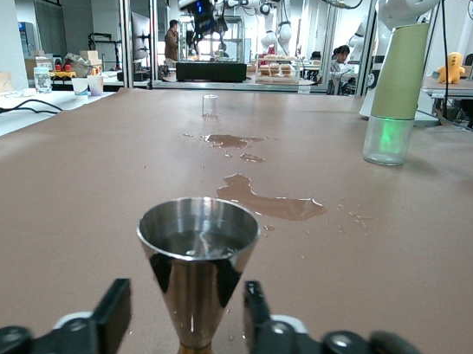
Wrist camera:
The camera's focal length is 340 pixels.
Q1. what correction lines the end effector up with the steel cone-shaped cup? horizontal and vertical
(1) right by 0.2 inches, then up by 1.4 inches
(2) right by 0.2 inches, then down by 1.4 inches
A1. (1) right by 0.2 inches, then up by 1.4 inches

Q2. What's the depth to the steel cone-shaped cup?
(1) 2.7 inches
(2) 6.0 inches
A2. (2) 6.0 inches

